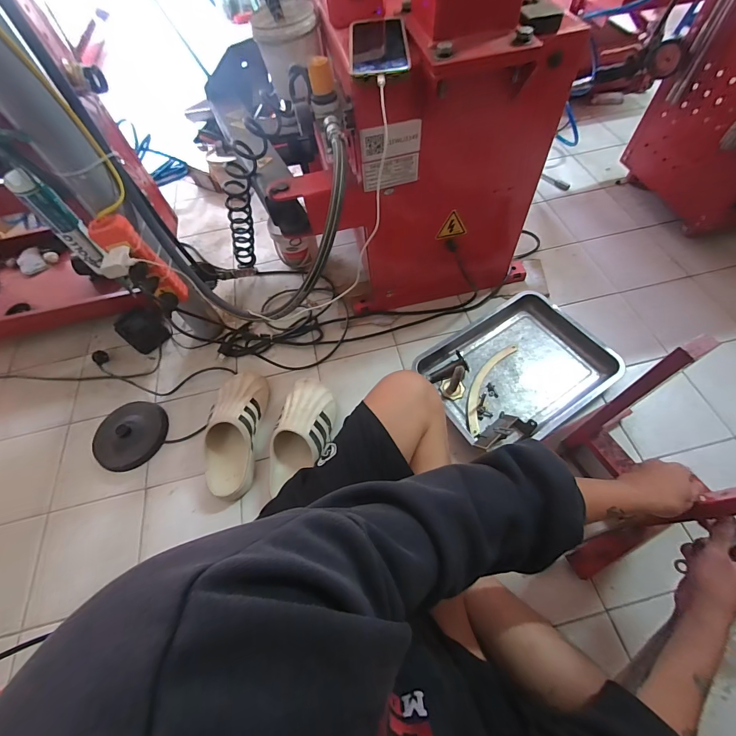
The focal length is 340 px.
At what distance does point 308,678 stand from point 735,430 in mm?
941

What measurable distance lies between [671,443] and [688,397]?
4.68 inches

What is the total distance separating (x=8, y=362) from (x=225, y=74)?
35.98 inches

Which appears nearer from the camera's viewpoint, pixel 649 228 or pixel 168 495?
pixel 168 495

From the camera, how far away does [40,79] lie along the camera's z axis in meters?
0.450

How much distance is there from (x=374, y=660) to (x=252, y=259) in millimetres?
962

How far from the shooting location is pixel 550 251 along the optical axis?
94.0 centimetres

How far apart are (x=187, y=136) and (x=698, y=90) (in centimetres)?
151.4

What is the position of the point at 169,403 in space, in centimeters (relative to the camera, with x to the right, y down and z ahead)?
(-46.5, 8.2, 82.4)

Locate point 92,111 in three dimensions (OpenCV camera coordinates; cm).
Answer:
(-58.3, -54.6, 73.6)

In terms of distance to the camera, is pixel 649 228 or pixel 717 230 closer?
pixel 717 230

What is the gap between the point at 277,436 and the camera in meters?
0.670

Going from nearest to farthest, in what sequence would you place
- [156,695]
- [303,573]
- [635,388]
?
[156,695]
[303,573]
[635,388]

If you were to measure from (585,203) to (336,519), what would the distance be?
4.120 feet

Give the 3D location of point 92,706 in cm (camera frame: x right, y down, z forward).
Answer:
(-8.2, 10.1, 10.7)

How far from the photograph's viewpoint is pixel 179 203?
1.252 meters

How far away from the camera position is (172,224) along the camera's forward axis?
3.356 feet

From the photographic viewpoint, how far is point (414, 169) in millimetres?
593

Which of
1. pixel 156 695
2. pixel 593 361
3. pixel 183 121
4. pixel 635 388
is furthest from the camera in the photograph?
pixel 183 121

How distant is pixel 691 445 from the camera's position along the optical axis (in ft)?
2.155

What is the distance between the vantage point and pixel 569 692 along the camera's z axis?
0.421 meters

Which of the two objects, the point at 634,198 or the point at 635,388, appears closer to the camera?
the point at 635,388

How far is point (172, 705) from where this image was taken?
0.111 meters
